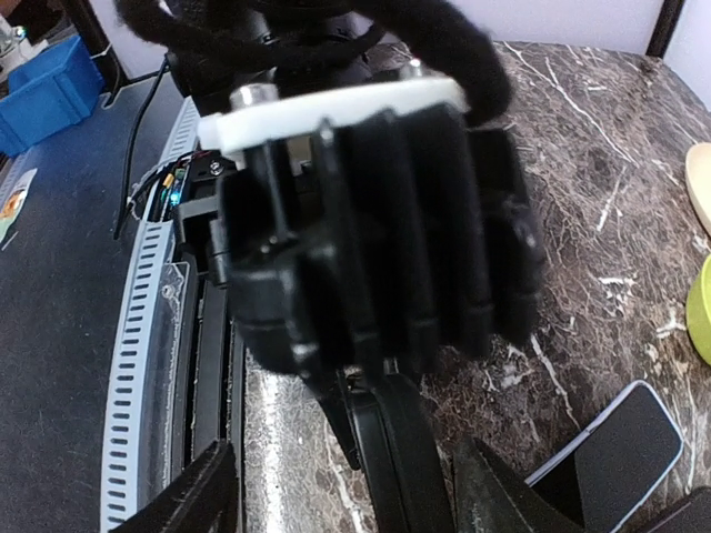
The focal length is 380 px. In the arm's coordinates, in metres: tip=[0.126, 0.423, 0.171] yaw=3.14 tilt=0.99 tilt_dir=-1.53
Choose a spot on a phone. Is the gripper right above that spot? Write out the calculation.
Phone: at (608, 471)
Where the gripper would land: (346, 460)
Error right in the picture ≈ 0.168 m
Error up in the picture ≈ -0.025 m
Picture right, in the arm's axes = (cos(yaw), sin(yaw)) = (cos(3.14), sin(3.14)) = (-1.000, 0.002)
Picture up, in the arm's axes = (-sin(yaw), cos(yaw)) = (-0.002, -1.000)
Move = error right · picture right + error up · picture up = 0.168 · (-1.000, 0.002) + (-0.025) · (-0.002, -1.000) = (-0.168, 0.025) m
New position = tip + move = (0.126, 0.423) + (-0.168, 0.025) = (-0.042, 0.448) m
Length of the move = √((-0.168)² + 0.025²) = 0.170 m
Lined up (within 0.02 m)? 0.170 ≥ 0.02, so no
